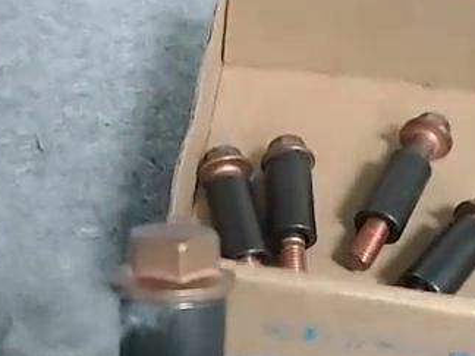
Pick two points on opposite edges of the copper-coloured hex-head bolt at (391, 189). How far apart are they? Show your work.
Physical size ≈ 1.5 cm
Edges: (379, 182), (415, 203)
Apparent size = √((415 − 379)² + (203 − 182)²) = 42 px
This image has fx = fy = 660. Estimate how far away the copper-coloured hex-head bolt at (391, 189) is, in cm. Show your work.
Distance from the camera = focal length × physical size ÷ apparent size = 660 × 1.5 ÷ 42 = 23.6 cm
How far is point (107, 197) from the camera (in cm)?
25.3
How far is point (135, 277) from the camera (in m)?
0.114
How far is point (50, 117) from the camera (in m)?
0.277
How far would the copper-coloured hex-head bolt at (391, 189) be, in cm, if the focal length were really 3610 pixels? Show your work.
Distance from the camera = focal length × physical size ÷ apparent size = 3610 × 1.5 ÷ 42 = 128.9 cm
